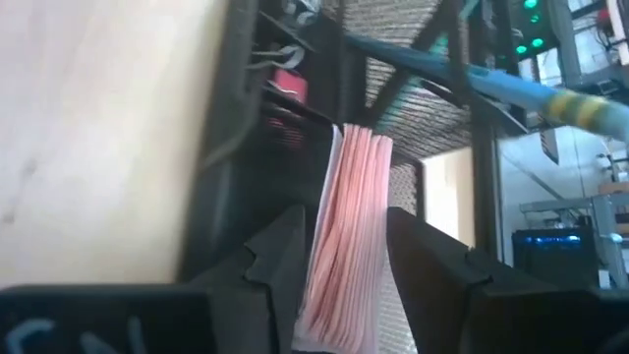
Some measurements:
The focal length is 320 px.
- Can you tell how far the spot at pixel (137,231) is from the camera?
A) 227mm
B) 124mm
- B
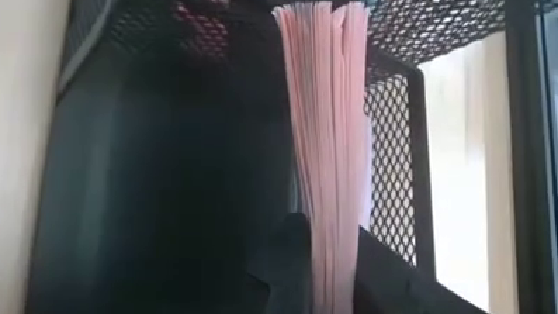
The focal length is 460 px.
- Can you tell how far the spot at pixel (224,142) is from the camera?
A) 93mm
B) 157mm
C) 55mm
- B
